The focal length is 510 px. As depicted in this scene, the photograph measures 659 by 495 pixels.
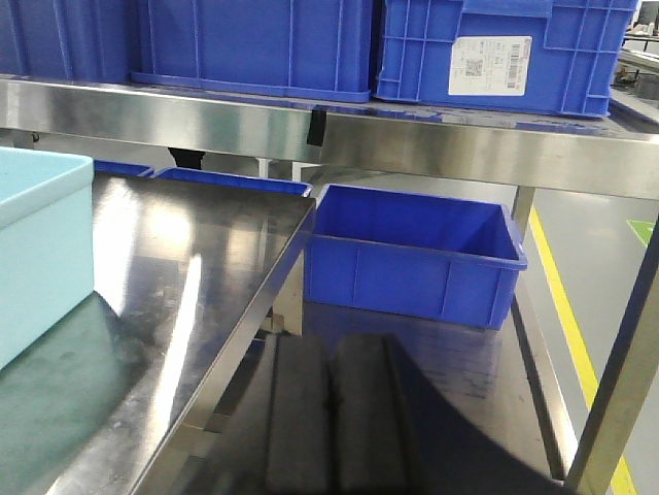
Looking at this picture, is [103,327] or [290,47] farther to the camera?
[290,47]

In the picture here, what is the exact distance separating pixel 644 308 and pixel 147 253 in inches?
20.19

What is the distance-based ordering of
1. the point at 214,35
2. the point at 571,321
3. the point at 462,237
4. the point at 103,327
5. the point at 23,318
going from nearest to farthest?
the point at 23,318
the point at 103,327
the point at 214,35
the point at 462,237
the point at 571,321

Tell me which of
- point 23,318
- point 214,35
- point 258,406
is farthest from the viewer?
point 214,35

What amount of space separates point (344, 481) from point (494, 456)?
0.073 ft

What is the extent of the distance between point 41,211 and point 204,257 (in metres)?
0.158

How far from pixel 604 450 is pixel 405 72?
1.805ft

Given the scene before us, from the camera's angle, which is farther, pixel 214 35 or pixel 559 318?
pixel 559 318

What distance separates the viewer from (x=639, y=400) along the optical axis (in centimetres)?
60.1

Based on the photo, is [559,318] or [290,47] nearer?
[290,47]

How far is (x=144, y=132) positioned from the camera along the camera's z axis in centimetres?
58.3

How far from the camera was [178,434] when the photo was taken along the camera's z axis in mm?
276

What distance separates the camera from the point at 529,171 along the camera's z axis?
518 millimetres

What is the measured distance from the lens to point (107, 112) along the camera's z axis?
583mm

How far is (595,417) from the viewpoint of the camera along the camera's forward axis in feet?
2.104

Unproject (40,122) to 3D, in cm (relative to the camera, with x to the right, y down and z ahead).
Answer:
(-34.0, -12.7, 60.4)

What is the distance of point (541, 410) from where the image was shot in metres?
0.838

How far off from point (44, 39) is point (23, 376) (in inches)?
19.87

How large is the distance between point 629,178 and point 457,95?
262mm

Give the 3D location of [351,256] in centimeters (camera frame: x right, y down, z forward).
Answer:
(4.8, 5.5, 107.0)

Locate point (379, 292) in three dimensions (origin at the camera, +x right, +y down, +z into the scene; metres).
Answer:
(0.108, 0.134, 1.092)

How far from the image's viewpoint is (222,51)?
714 millimetres

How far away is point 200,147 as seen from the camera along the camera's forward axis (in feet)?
1.901
